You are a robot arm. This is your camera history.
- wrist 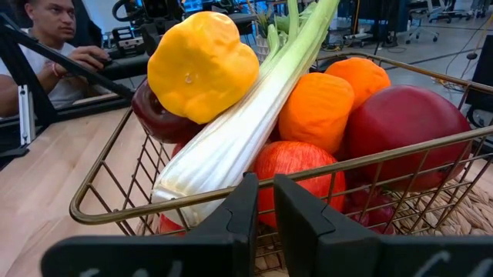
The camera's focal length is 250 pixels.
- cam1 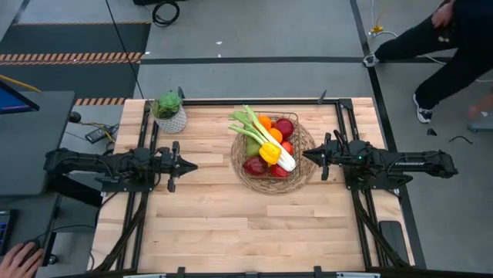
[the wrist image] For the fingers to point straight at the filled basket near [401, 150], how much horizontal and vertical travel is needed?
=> 7.3 centimeters right; 0.4 centimeters up
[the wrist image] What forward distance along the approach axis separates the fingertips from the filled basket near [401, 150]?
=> 2.6 centimeters
